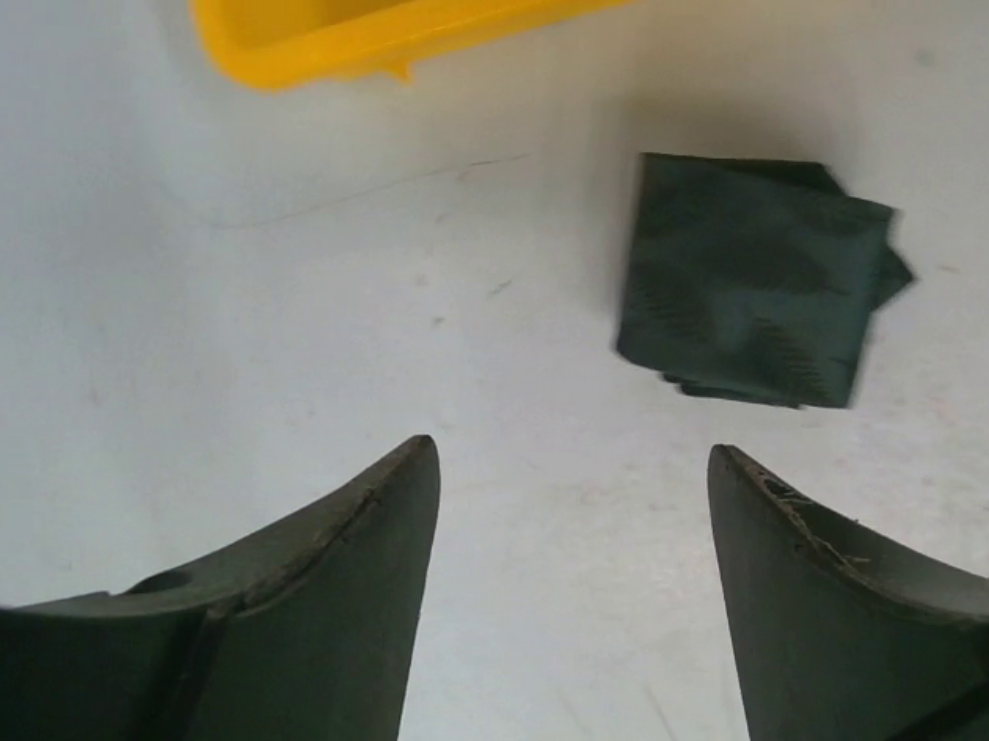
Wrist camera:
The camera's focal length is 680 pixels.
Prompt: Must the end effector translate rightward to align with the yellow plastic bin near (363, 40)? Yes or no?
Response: no

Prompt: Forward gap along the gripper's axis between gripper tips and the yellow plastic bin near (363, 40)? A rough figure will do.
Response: 13 centimetres

